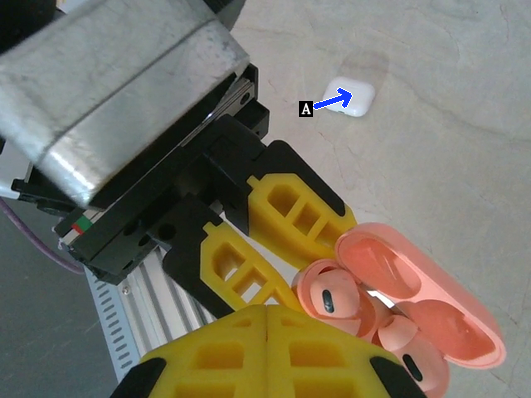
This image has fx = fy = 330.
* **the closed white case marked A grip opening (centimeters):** 5.7
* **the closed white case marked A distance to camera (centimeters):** 39.9
